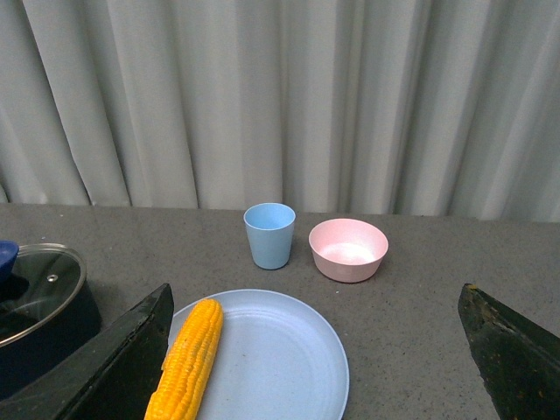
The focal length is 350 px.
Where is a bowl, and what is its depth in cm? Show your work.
Location: (348, 247)
Edge pixels: (312, 250), (387, 250)
Size in the image = 387 − 312 = 75 px
Physical size ≈ 11.3 cm
Distance from the camera = focal length × physical size / size in the image = 350 × 11.3 / 75 = 52.7 cm
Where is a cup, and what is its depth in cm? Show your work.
Location: (269, 220)
Edge pixels: (269, 203), (269, 269)
Size in the image = 269 − 203 = 66 px
Physical size ≈ 10.4 cm
Distance from the camera = focal length × physical size / size in the image = 350 × 10.4 / 66 = 55.2 cm
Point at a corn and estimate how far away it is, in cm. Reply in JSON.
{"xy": [176, 400], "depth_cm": 30.5}
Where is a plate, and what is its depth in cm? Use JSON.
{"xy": [281, 367], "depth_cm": 38.7}
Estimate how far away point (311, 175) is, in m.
0.667
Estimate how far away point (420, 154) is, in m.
0.646
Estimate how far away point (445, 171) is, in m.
0.642
